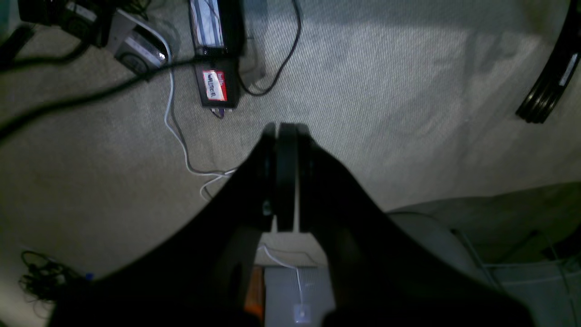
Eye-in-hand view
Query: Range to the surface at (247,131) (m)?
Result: Depth: 0.787 metres.
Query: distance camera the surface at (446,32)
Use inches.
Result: About 24.3 inches.
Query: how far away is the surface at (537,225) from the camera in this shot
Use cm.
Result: About 118.1 centimetres.
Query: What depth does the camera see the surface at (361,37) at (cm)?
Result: Its depth is about 61.8 centimetres.
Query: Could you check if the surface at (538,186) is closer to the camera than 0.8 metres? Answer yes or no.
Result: No
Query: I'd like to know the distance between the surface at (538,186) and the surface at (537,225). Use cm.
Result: Around 32.1 centimetres, point to point.
